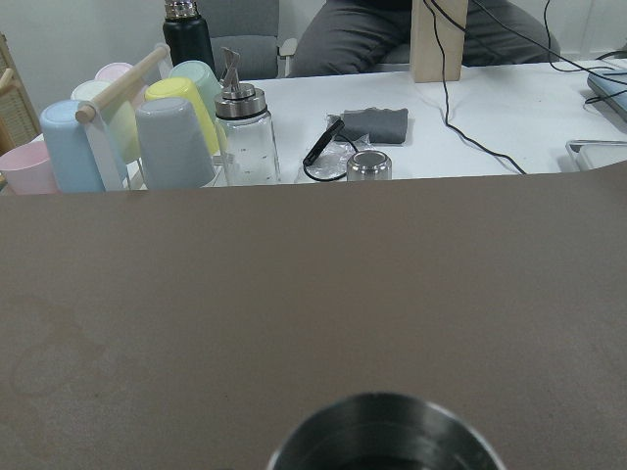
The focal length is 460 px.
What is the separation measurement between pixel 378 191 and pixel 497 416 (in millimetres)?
225

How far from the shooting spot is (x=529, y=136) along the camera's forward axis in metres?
0.710

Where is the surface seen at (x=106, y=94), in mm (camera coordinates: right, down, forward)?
(-206, -142, 452)

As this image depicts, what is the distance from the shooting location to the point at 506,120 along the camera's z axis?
76.4 centimetres

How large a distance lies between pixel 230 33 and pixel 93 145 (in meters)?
1.679

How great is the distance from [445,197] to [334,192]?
9.5 centimetres

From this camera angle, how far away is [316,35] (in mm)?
1104

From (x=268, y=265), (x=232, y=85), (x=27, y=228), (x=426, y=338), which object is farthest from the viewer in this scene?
(x=232, y=85)

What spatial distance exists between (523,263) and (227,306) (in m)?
0.201

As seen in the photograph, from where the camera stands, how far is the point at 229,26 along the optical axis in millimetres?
1909

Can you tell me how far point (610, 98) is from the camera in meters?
0.754

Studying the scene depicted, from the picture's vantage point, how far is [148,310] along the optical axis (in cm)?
29.9

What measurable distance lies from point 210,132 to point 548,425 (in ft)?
1.446

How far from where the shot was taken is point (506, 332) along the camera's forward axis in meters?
0.263

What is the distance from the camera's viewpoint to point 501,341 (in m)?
0.258

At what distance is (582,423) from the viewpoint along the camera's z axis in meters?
0.215

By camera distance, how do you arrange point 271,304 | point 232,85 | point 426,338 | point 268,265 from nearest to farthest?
point 426,338, point 271,304, point 268,265, point 232,85

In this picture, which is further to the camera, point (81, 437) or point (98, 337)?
point (98, 337)

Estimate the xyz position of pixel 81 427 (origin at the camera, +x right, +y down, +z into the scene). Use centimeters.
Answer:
(-11.9, 9.7, 23.2)

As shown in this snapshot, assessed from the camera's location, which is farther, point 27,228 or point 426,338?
point 27,228

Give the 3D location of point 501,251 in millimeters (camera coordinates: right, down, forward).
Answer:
(133, 10, 324)

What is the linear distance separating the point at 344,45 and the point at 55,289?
955 millimetres
